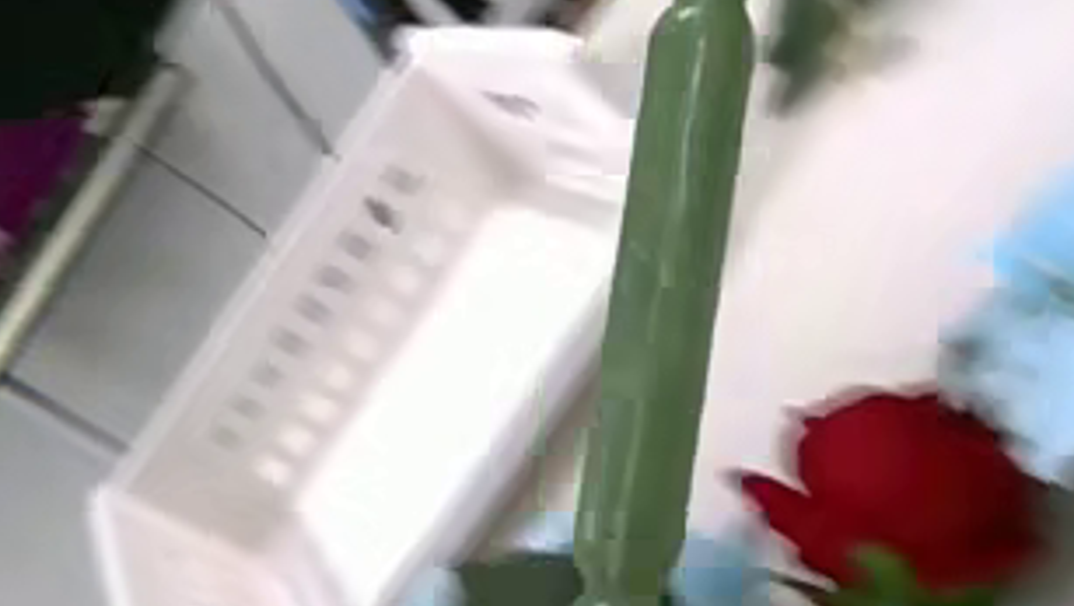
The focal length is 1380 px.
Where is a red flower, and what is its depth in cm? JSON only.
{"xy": [946, 495], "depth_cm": 39.1}
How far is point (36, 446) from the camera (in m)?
2.457
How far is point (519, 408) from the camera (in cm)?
65.3
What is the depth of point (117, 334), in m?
2.399
